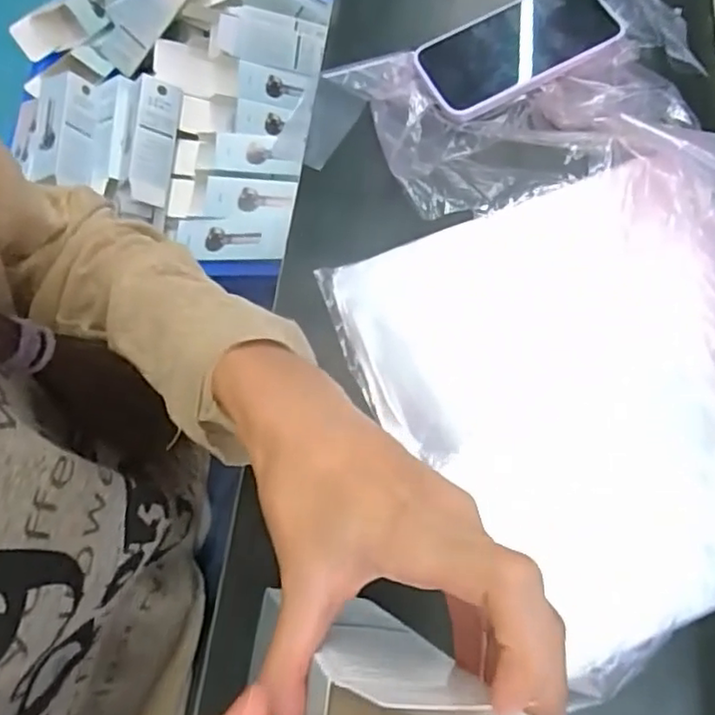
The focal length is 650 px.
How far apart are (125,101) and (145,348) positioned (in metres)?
0.731

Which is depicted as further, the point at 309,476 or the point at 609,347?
the point at 609,347

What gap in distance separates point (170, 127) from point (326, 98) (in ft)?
1.670

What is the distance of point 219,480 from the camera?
54.4cm

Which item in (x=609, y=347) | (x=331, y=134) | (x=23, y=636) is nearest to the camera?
(x=23, y=636)

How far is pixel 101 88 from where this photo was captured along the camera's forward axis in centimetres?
92.4

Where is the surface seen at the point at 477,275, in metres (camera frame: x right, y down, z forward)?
(0.080, -0.056, 0.416)

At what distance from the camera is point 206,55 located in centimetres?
94.6

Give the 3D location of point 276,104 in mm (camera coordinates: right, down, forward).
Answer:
(-121, -386, 947)

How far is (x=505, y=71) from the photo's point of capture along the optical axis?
45.3cm

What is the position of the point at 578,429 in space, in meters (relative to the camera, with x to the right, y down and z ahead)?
(0.132, 0.041, 0.383)

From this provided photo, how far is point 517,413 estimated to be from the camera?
0.396m

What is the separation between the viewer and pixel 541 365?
0.399 meters

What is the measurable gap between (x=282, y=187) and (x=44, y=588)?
68.9 cm

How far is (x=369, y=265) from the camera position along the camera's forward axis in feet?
1.400

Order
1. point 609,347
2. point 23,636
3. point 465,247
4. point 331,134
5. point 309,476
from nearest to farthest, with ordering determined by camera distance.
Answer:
point 309,476 → point 23,636 → point 609,347 → point 465,247 → point 331,134

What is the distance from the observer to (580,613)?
355mm

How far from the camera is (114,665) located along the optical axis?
1.398 ft

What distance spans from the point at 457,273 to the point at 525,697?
281 millimetres

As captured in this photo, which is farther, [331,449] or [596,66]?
[596,66]

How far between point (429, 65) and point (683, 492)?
13.32 inches

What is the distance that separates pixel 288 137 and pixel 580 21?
0.562m
